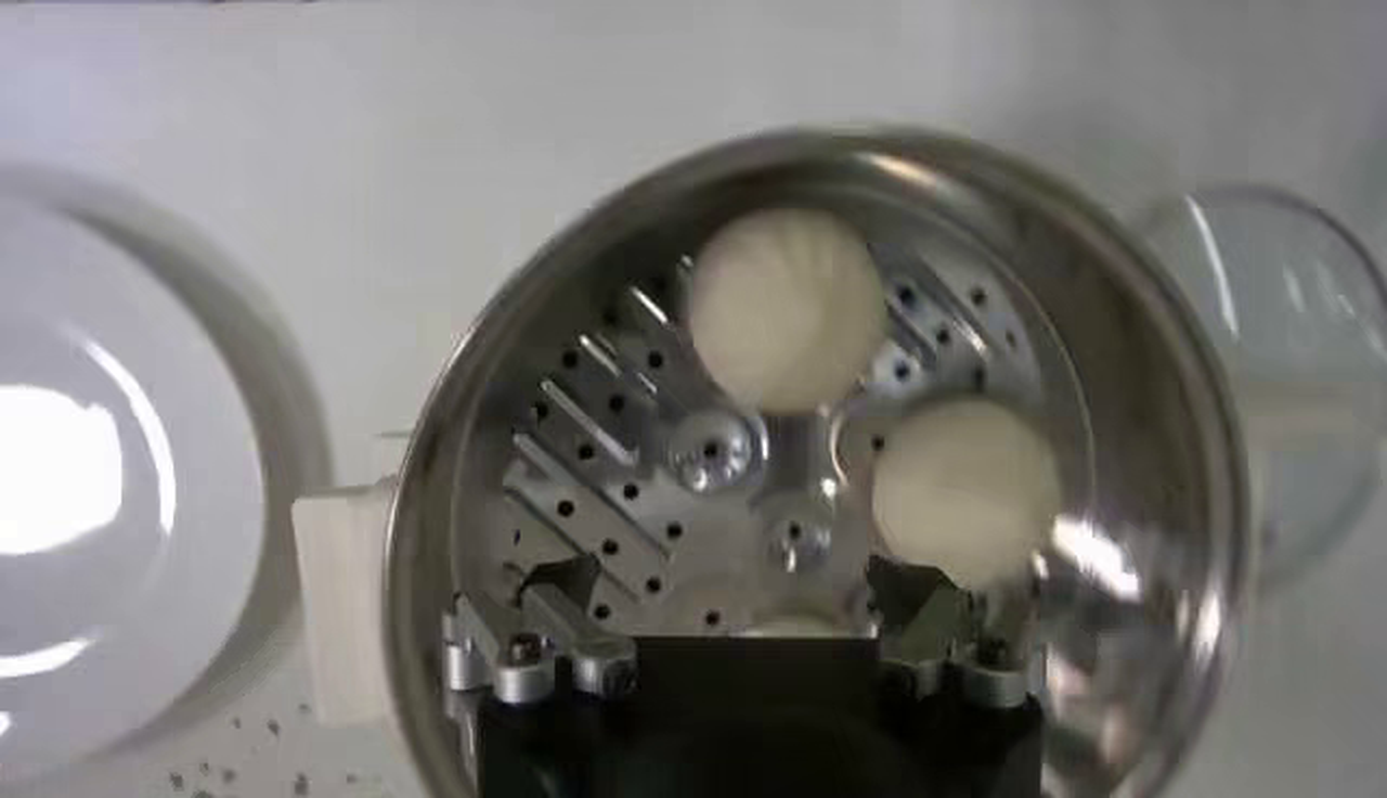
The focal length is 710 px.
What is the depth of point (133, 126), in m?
0.371
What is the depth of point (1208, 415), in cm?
24.7
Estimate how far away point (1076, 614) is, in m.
0.321
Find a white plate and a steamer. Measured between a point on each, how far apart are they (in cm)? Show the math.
White plate: at (87, 497), depth ~ 39.3 cm
Steamer: at (1128, 497), depth ~ 30.6 cm
Offset in the image plane ~ 52.8 cm
Depth offset = 39.3 - 30.6 = 8.7 cm
Straight-line distance = sqrt(offset in the image plane**2 + depth offset**2) = sqrt(52.8**2 + 8.7**2) = 53.5 cm
